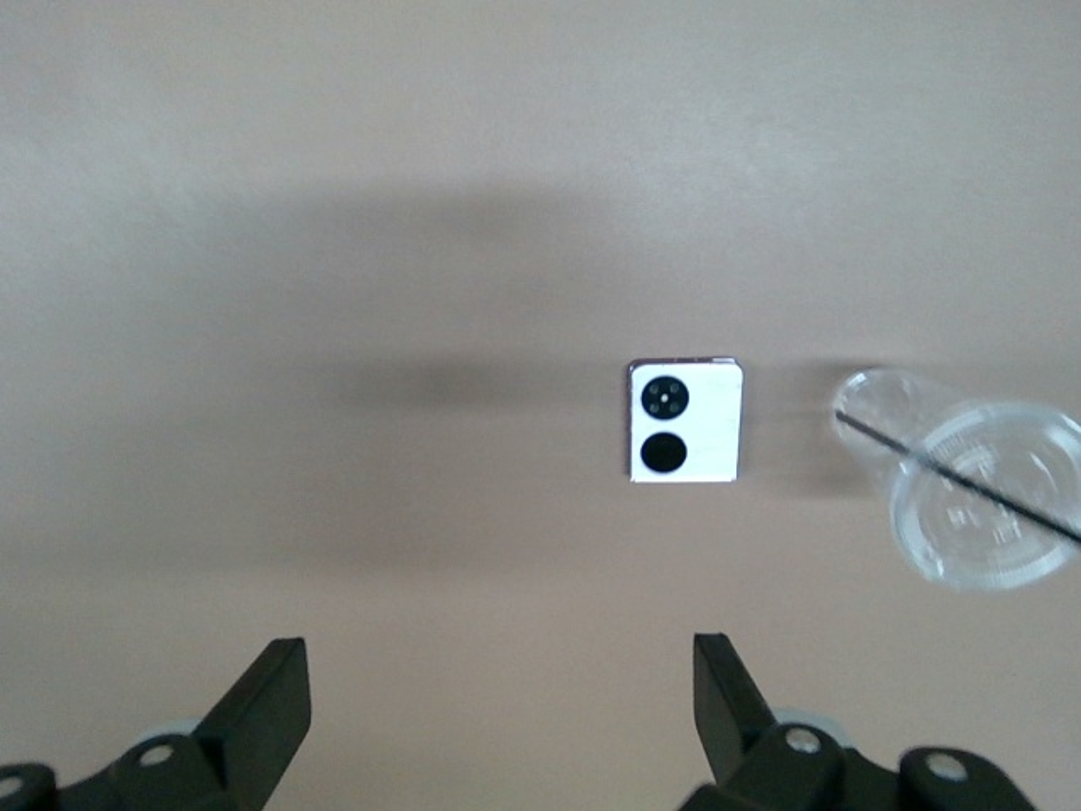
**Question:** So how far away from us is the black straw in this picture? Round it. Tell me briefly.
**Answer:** The black straw sits about 12 in away.

